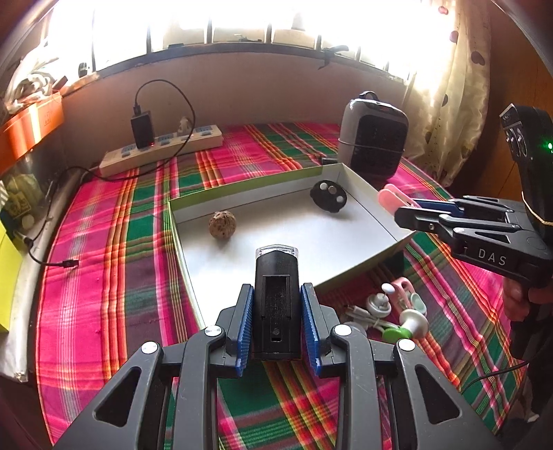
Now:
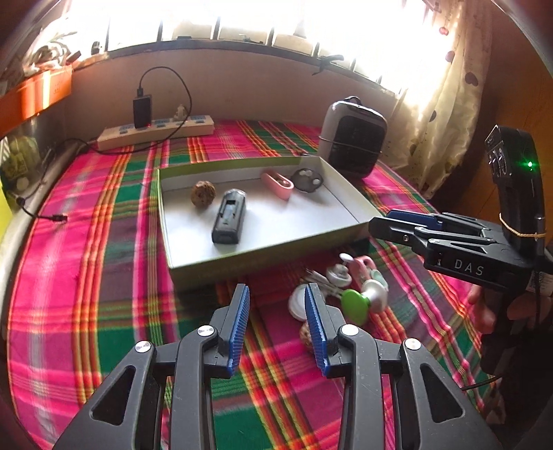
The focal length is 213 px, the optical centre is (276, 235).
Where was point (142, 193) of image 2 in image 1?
[155, 227]
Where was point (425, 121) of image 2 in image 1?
[438, 106]
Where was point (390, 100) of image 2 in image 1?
[400, 87]
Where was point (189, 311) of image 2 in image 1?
hidden
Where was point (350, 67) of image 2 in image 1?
[356, 57]
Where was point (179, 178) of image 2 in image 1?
[194, 207]
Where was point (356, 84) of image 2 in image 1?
[364, 74]
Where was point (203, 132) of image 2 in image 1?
[211, 145]
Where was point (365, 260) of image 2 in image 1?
[403, 283]
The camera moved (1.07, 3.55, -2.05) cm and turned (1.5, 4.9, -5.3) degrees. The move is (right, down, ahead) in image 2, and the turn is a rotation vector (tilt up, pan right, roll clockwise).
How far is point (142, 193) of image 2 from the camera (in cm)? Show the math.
Match in image 1: (155, 227)
Lens distortion: too large to triangulate
Estimated depth ≈ 23.3 cm
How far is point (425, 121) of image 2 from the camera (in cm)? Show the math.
Match in image 1: (438, 106)
Lens distortion: too large to triangulate
Estimated depth ≈ 56.5 cm
